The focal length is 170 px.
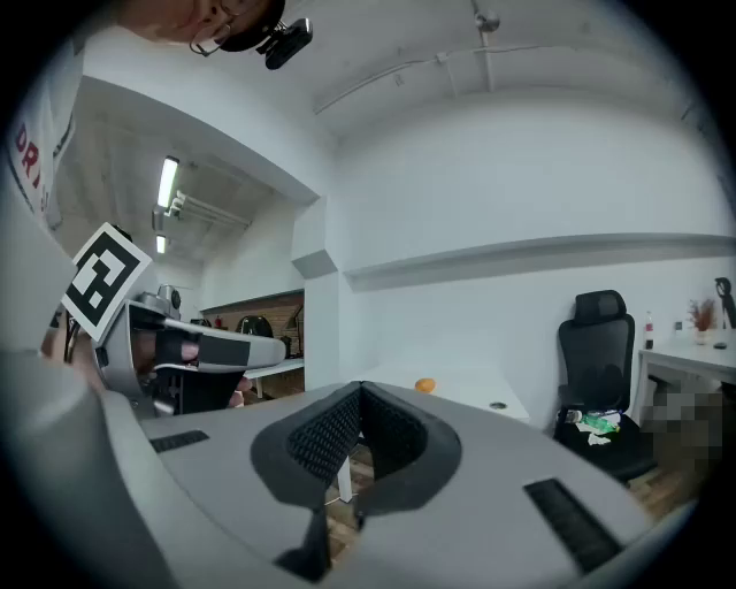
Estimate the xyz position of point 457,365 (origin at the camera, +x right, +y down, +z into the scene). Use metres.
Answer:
(0.545, 0.434, 0.952)

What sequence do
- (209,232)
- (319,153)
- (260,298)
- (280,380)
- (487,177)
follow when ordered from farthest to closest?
(209,232)
(260,298)
(280,380)
(319,153)
(487,177)

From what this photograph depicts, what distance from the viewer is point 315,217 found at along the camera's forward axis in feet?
4.125

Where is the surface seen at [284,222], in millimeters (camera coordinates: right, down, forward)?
(-976, -841, 1840)

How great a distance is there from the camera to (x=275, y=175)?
1.060 metres

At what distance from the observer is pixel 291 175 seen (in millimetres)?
1075

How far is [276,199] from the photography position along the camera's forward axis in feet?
6.758

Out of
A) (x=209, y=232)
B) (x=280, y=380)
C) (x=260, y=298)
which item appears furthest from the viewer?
(x=209, y=232)

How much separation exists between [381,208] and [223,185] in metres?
2.601

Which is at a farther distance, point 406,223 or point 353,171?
point 353,171

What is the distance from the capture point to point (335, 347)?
1.184m

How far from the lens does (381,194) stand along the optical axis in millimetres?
1190

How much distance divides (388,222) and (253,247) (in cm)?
205.4

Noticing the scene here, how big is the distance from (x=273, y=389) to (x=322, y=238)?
1.887 meters

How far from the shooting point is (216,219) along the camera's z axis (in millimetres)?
2352

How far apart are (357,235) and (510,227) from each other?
3.240 feet

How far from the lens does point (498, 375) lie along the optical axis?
72.1 centimetres

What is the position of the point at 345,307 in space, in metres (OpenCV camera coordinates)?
(-0.165, 0.099, 1.268)

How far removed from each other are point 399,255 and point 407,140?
1031 millimetres

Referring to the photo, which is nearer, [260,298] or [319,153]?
[319,153]

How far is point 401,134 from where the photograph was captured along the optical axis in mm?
1174

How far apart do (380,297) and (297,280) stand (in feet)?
2.721

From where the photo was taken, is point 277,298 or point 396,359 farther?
point 277,298
